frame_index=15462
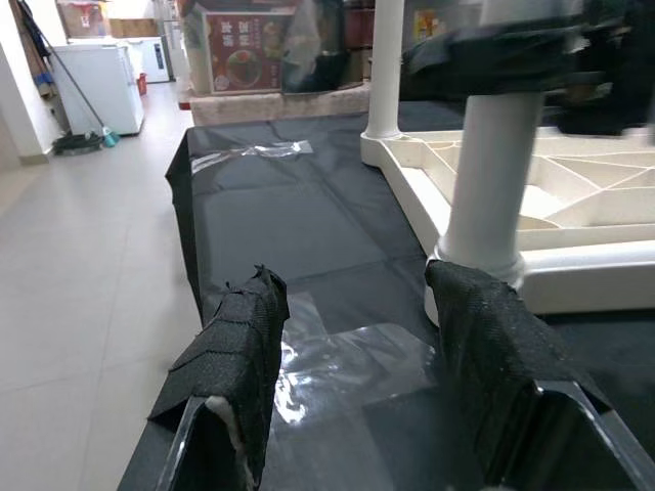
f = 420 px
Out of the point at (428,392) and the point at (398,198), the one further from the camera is the point at (398,198).
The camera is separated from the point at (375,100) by 496 mm.
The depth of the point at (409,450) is 180 mm.
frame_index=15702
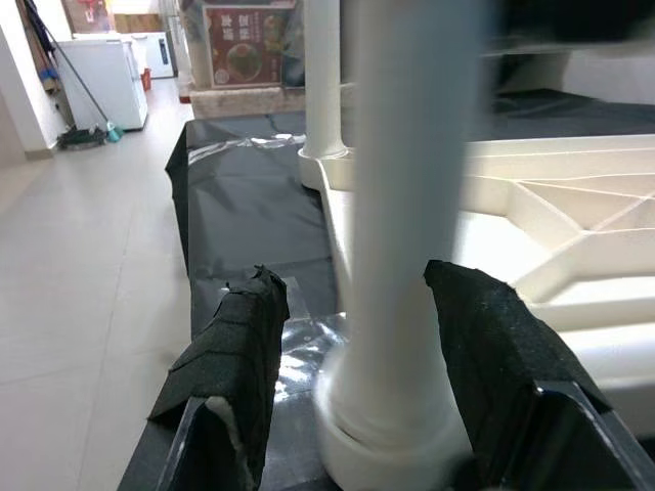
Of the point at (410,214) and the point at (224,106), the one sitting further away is the point at (224,106).
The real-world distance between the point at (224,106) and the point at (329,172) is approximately 785 mm.
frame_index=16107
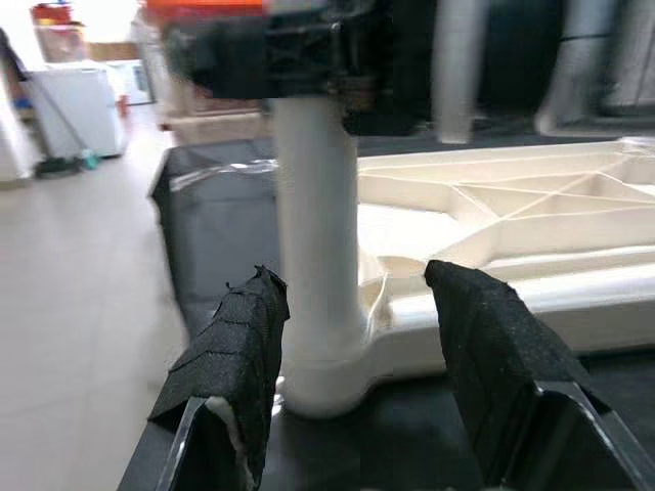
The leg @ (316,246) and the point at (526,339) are 113 mm apart.
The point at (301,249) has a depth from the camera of 176 mm.
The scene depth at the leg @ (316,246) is 174 mm.
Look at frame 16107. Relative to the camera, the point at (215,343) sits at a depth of 71 mm.
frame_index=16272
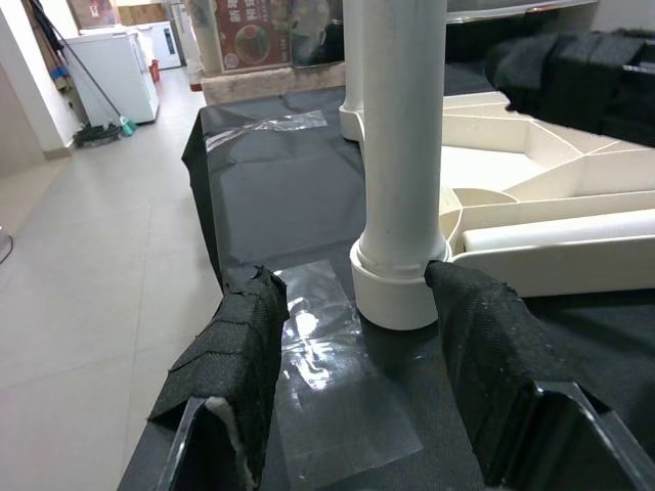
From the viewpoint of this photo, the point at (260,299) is 85 mm away.
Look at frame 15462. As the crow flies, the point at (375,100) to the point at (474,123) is 320 mm.
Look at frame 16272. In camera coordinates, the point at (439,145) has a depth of 190 mm.
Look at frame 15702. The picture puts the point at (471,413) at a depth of 77 mm.
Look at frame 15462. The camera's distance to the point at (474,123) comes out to 198 mm.
